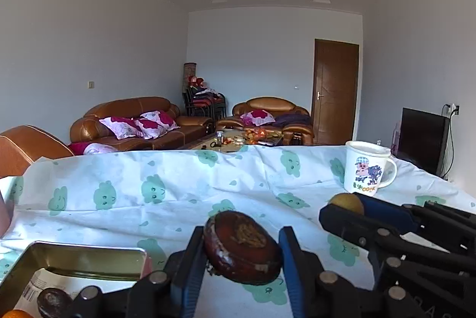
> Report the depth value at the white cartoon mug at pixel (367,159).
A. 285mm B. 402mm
B. 402mm
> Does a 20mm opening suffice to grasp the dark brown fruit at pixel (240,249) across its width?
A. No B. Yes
A. No
